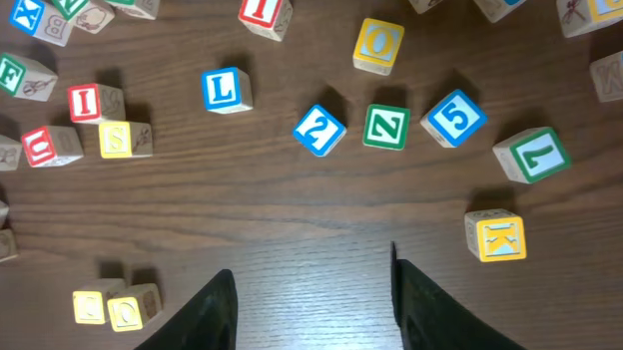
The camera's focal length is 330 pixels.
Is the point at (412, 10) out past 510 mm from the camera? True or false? False
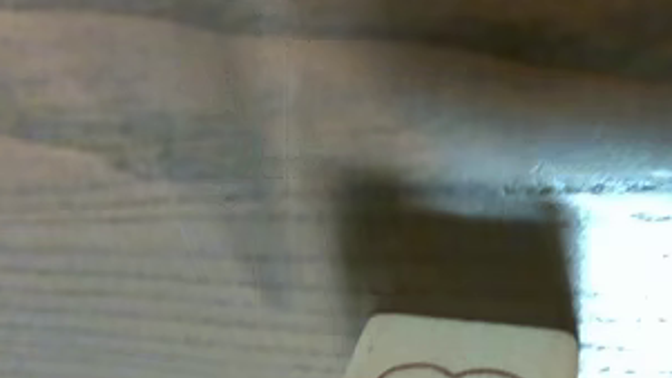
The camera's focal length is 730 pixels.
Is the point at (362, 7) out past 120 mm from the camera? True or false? False
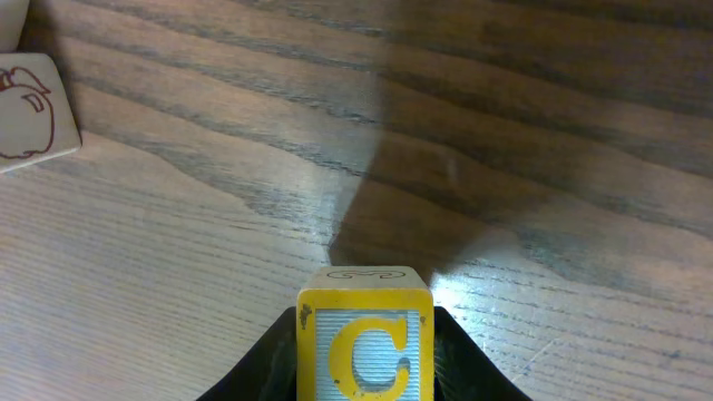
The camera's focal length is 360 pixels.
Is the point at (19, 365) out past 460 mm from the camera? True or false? False
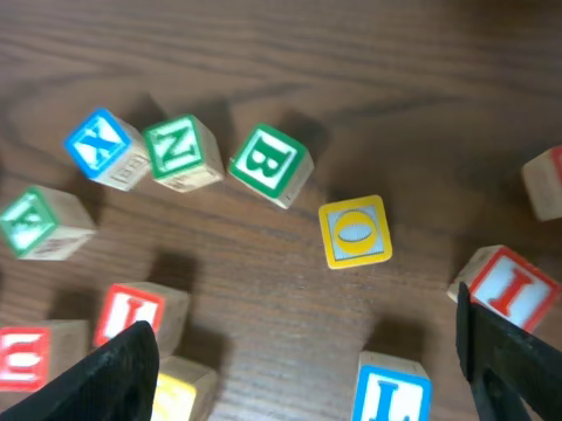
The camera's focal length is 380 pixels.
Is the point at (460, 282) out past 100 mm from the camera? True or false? True
